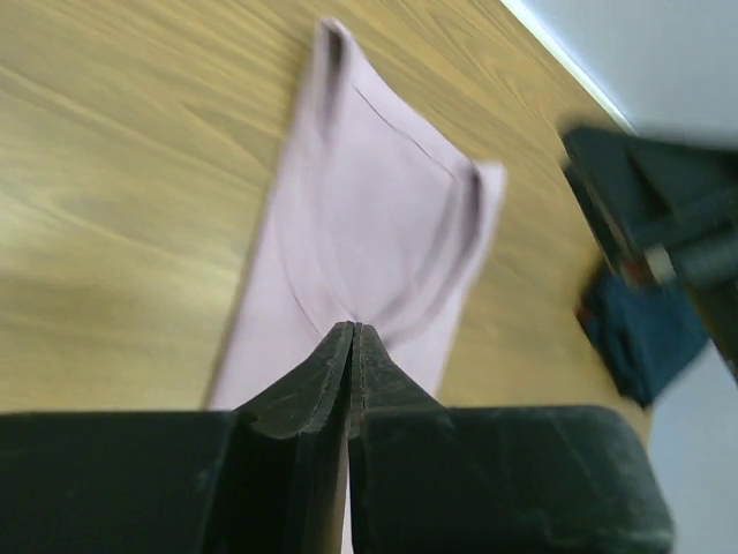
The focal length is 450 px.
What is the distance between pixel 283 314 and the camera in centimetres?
30.8

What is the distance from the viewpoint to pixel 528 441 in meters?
0.03

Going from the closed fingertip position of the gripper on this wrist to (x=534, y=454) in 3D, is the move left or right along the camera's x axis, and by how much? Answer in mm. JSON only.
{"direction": "right", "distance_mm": 17}

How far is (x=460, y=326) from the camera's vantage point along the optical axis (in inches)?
16.37

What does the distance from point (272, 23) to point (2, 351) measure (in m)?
0.25

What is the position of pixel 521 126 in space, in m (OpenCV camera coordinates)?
(0.152, -0.159, 0.456)

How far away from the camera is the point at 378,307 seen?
357 millimetres

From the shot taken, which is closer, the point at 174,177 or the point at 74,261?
the point at 74,261

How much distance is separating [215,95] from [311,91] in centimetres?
6.9

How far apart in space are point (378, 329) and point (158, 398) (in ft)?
0.54

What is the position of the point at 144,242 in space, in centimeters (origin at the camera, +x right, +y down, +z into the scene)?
(-13.0, -2.3, 25.5)

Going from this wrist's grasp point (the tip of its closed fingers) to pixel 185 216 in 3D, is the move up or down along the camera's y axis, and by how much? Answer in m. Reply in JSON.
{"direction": "up", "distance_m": 0.056}

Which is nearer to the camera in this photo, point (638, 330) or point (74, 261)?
point (74, 261)

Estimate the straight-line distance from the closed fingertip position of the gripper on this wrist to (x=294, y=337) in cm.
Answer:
17.3

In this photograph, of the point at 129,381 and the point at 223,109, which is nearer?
the point at 129,381

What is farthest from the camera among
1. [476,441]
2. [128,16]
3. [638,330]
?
[638,330]

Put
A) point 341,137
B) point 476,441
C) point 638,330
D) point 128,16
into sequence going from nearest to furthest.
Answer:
point 476,441 → point 128,16 → point 341,137 → point 638,330

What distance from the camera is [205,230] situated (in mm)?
275

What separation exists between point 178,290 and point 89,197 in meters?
0.07

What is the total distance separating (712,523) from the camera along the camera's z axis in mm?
625

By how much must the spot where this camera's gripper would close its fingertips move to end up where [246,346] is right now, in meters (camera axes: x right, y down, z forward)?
(-0.076, 0.025, 0.144)

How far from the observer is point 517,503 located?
3.0cm

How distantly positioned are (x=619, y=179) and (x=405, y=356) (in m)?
0.21

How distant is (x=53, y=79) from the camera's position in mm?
226

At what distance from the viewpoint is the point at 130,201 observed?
0.25 m

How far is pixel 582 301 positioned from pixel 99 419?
57.8 centimetres

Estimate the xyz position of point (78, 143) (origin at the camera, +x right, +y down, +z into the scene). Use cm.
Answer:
(-15.4, -7.3, 23.4)
